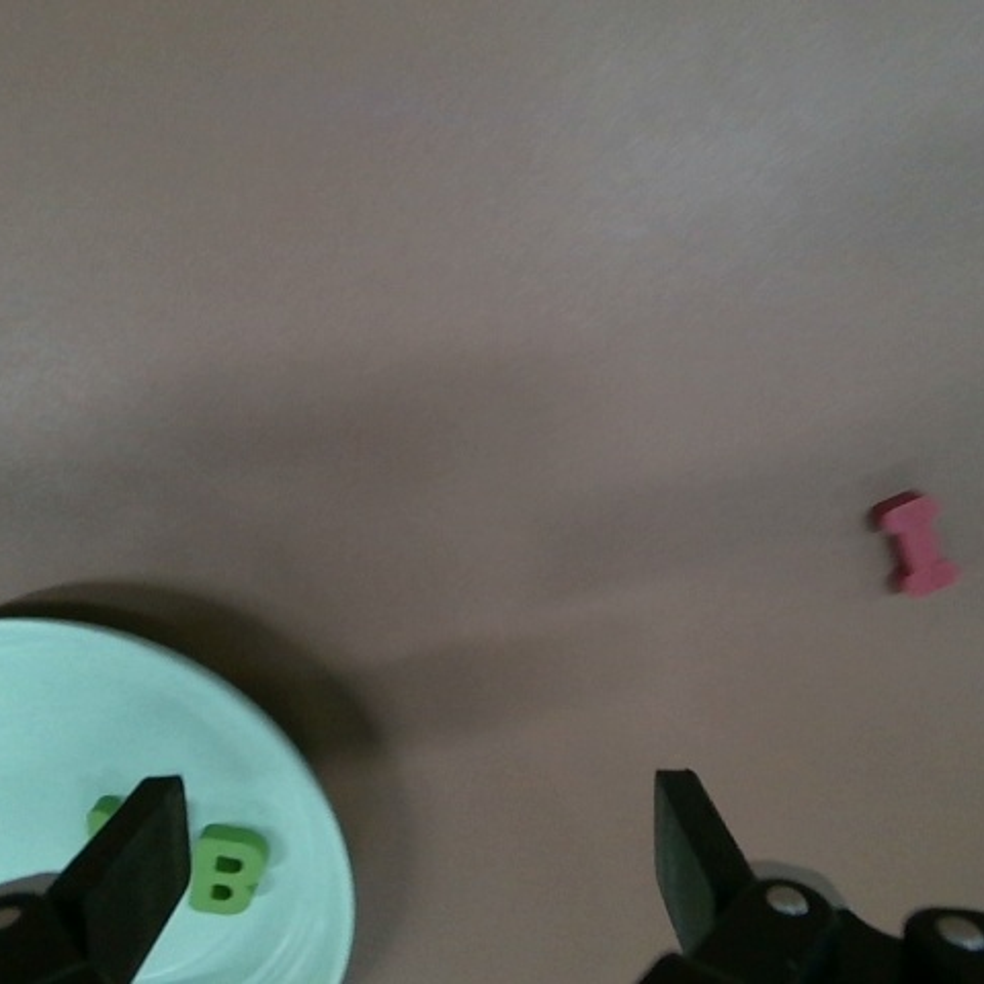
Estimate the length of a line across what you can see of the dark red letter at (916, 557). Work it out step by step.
True size ≈ 3.4 cm
Edges: (895, 494), (929, 593)
Size in the image = √((929 − 895)² + (593 − 494)²) = 105 px
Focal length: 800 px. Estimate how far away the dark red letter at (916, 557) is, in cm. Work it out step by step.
Distance = focal length × true size / size in the image = 800 × 3.4 / 105 = 25.9 cm
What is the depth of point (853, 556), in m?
0.26
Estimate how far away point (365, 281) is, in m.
0.24
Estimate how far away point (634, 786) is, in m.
0.28
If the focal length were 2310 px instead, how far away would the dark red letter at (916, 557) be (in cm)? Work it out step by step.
Distance = focal length × true size / size in the image = 2310 × 3.4 / 105 = 74.8 cm
